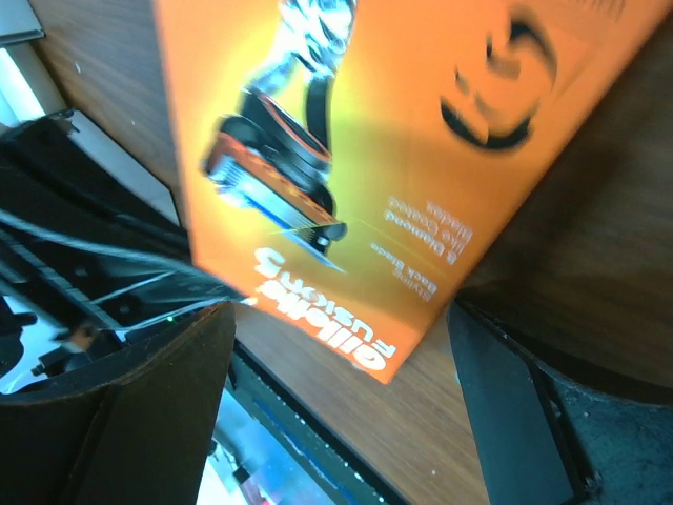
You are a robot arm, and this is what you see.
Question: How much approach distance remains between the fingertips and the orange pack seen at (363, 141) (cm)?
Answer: 0.8 centimeters.

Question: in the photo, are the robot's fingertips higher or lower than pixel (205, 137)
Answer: Lower.

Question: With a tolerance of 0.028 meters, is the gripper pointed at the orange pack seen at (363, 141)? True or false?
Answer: False.

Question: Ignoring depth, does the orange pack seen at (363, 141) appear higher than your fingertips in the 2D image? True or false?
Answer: True.

